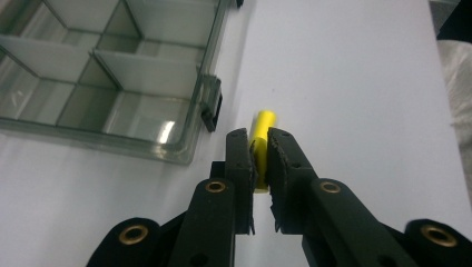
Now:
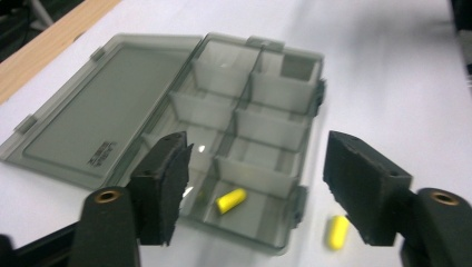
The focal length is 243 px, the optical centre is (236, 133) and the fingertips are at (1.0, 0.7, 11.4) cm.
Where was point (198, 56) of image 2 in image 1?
out of view
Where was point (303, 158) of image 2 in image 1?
[212, 43]
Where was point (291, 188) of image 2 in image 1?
[196, 81]
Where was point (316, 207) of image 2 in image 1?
[241, 108]
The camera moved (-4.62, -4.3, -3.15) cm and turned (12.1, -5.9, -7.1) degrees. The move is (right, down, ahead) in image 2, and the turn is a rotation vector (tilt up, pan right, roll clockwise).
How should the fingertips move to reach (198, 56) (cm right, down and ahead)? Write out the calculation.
In image 1: out of view, so can't triangulate
Depth by eye ≈ 26.9 cm
Right of the camera = (x - centre x) × depth / focal length = (198 - 236) × 26.9 / 243 = -4.2 cm
Down from the camera = (y - centre y) × depth / focal length = (56 - 133) × 26.9 / 243 = -8.5 cm
From the fingertips = (right, down, depth) - fingertips = (-4.2, -8.5, 26.9) - (1.0, 0.7, 11.4) = (-5.2, -9.2, 15.5) cm
Would the fingertips close on that exact spot? no
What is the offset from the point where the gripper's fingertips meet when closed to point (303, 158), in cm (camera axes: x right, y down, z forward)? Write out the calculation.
In image 1: (212, 43)
Lens distortion: small
Without the rotation = (212, 43) rotated by (-12.1, 5.9, 7.1) degrees = (245, 97)
Parallax in y = 97 - 158 = -61 px
Pixels from centre = 97 - 133 = -36 px
Depth = (focal length × move down - pixels from centre × move ahead) / parallax = (243 × (-4.3) - (-36) × (-3.15)) / (-61) = (-1044.9 - 113.4) / (-61) = -1158.3 / (-61) = 19.0 cm
Right of the camera = (x - centre x) × depth / focal length = (303 - 236) × 19.0 / 243 = 5.2 cm
Down from the camera = (y - centre y) × depth / focal length = (158 - 133) × 19.0 / 243 = 2.0 cm
From the fingertips = (right, down, depth) - fingertips = (5.2, 2.0, 19.0) - (1.0, 0.7, 11.4) = (4.2, 1.3, 7.6) cm
Would the fingertips close on that exact spot? no
